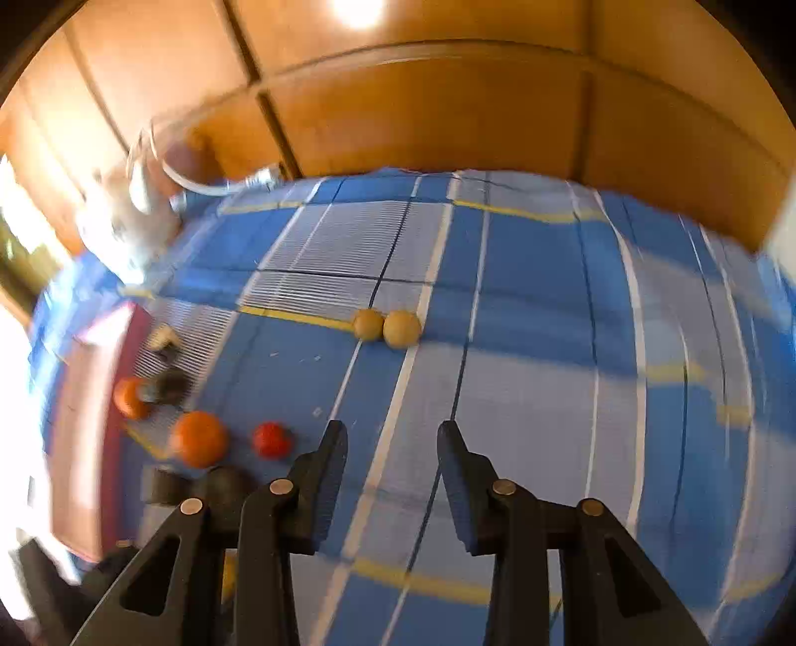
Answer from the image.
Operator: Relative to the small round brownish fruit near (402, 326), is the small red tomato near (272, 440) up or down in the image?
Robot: Down
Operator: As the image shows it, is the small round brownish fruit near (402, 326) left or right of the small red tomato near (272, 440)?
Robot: Right
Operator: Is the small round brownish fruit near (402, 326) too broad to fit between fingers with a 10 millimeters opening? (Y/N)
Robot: Y
